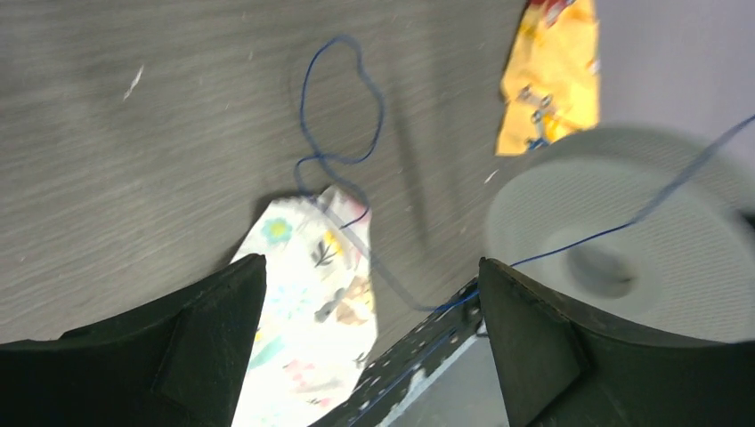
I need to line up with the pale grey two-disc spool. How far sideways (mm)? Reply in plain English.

220 mm to the right or so.

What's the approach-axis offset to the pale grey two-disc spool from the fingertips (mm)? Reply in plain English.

About 69 mm, forward only.

